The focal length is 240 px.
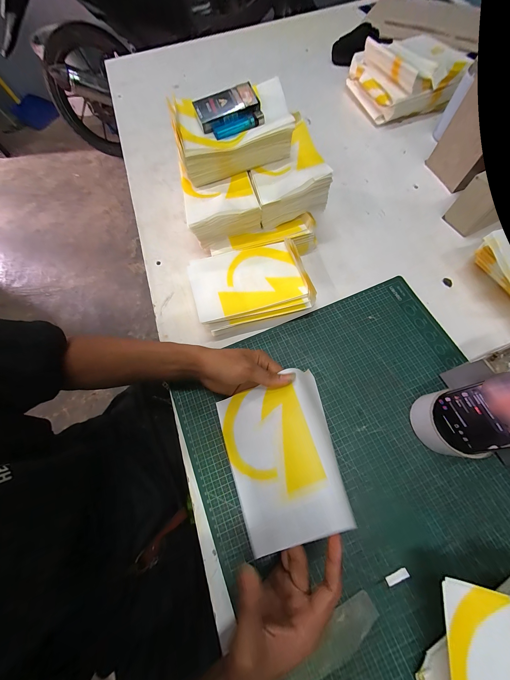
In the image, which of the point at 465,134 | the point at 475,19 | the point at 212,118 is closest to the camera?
the point at 212,118

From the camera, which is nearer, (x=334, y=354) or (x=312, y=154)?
(x=334, y=354)

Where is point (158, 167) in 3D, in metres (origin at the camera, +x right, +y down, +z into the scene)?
(-0.239, -0.427, 0.588)

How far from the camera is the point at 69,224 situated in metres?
1.47

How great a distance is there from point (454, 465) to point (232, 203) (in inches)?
19.70

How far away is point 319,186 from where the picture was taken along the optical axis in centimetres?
37.7

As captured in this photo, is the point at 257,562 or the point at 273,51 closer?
the point at 257,562

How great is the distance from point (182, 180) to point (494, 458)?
25.38 inches

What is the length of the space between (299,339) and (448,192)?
1.598 feet

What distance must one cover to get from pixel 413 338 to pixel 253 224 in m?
0.33

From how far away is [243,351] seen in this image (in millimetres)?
322

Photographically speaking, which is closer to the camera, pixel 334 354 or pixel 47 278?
pixel 334 354

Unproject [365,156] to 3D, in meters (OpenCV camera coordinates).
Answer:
(0.259, -0.432, 0.557)

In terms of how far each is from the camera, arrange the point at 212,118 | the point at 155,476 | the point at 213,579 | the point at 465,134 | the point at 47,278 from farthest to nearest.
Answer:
1. the point at 47,278
2. the point at 465,134
3. the point at 155,476
4. the point at 212,118
5. the point at 213,579

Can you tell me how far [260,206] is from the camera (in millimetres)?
379

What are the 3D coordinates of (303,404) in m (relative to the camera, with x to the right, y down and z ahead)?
(0.059, 0.079, 0.293)

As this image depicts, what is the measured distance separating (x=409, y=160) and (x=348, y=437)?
25.37 inches

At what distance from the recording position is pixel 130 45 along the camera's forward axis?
4.291 feet

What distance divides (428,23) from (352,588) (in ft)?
5.36

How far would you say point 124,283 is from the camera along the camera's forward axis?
127.4 centimetres

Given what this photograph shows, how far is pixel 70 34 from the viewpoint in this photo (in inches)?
52.86

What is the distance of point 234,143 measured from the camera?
0.38 m

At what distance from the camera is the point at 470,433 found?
11.92 inches
